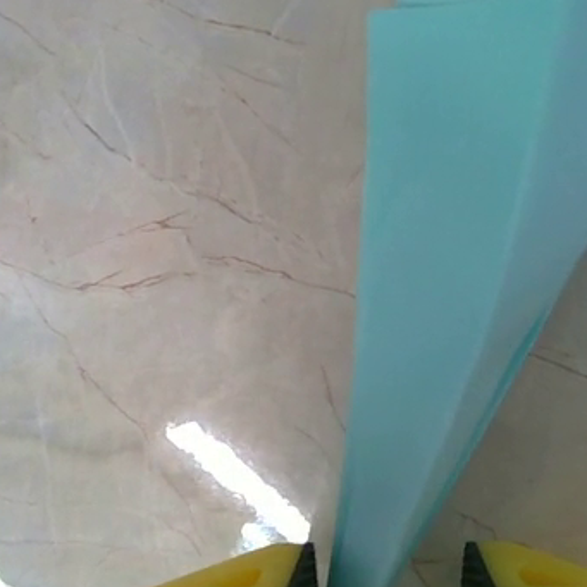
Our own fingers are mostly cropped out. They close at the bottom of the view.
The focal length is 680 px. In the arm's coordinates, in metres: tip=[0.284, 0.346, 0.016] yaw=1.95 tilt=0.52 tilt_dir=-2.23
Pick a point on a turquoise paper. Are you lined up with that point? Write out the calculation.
Turquoise paper: at (553, 35)
Going straight down, the gripper lands at: (393, 572)
Error right in the picture ≈ 0.023 m
Error up in the picture ≈ 0.071 m
Picture right, in the arm's axes = (cos(yaw), sin(yaw)) = (cos(1.95), sin(1.95)) = (-0.370, 0.929)
Picture up, in the arm's axes = (-sin(yaw), cos(yaw)) = (-0.929, -0.370)
Move = error right · picture right + error up · picture up = 0.023 · (-0.370, 0.929) + 0.071 · (-0.929, -0.370) = (-0.074, -0.005) m
Target = tip + move = (0.284, 0.346) + (-0.074, -0.005) = (0.210, 0.341) m
Distance to move = √((-0.074)² + (-0.005)²) = 0.074 m
Lined up (within 0.02 m)? 0.074 ≥ 0.02, so no
